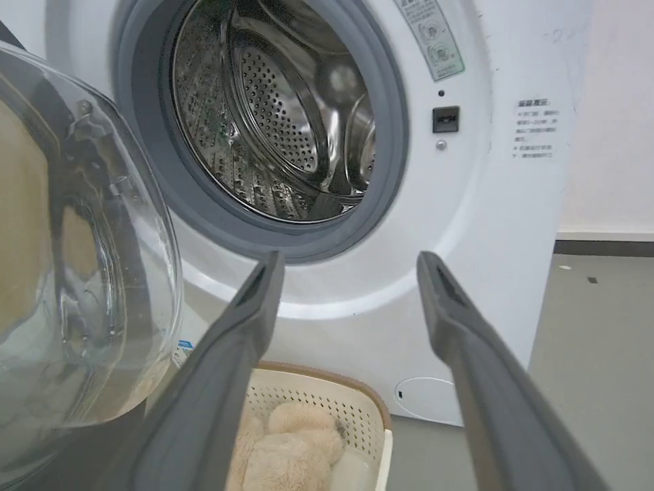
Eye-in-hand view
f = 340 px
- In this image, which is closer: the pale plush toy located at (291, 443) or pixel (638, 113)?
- The pale plush toy located at (291, 443), I think.
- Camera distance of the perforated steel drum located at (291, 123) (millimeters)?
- I'd say 734 mm.
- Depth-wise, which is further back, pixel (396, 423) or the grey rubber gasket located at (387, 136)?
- Pixel (396, 423), by depth.
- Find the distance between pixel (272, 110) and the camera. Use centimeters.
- Close to 73.4 cm.
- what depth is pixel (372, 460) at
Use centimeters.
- Somewhere near 48.6 cm.
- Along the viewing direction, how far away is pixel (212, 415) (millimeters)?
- The camera is 66 mm from pixel (212, 415).
